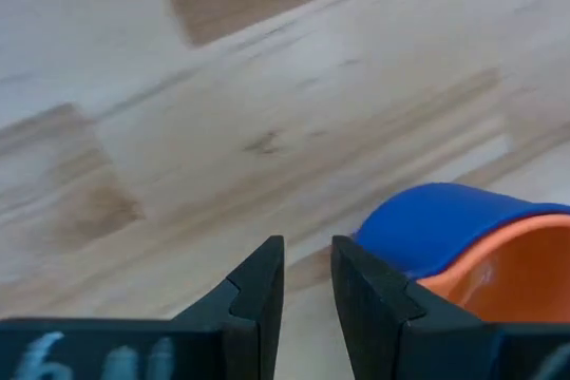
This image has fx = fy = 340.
For alignment with the orange cup, the direction of travel is right.
In the pointing direction, the distance still to close between the jaws and the orange cup is 0.017 meters.
In the end effector frame, the vertical misalignment between the approach axis and the orange cup is 0.020 meters down.
